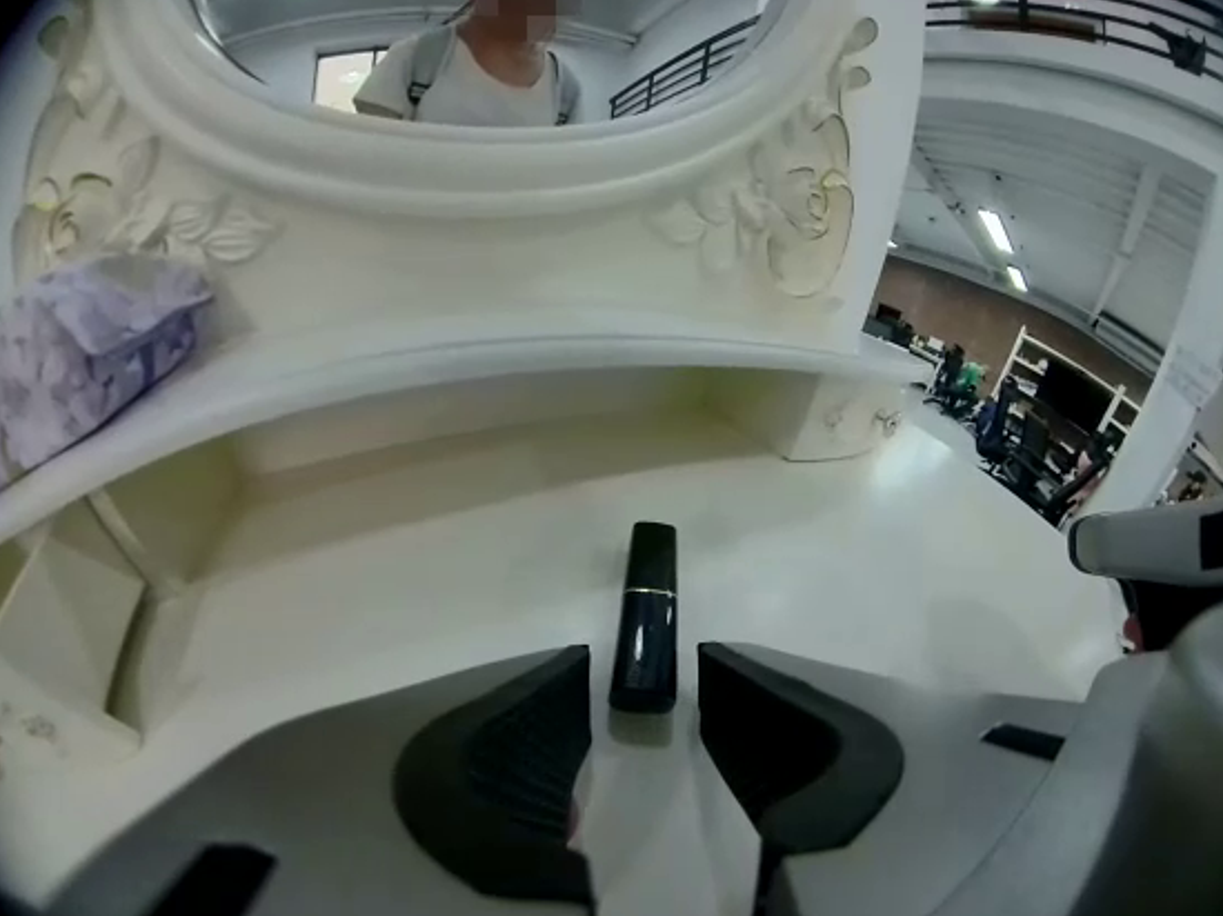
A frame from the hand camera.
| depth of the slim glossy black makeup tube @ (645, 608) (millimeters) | 109 |
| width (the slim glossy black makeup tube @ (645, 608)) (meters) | 0.02 |
